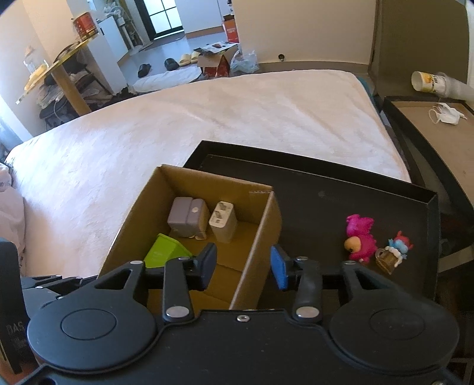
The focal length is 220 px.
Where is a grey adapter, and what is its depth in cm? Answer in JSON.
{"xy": [186, 217], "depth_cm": 25.4}
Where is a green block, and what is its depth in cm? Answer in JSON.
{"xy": [164, 252], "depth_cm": 23.2}
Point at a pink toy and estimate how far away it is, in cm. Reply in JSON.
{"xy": [359, 238], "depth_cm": 22.3}
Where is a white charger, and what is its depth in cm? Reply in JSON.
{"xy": [222, 226], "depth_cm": 23.9}
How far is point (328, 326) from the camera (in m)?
0.049
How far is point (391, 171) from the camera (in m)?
0.282
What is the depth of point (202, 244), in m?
0.270
